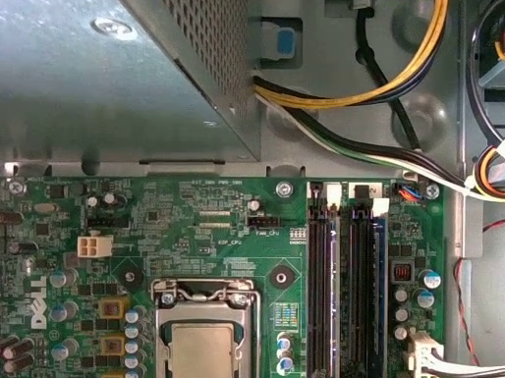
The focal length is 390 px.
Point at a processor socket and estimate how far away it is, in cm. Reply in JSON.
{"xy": [203, 351], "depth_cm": 18.8}
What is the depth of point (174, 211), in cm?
19.4
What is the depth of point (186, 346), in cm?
18.8
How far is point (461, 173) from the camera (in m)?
0.200
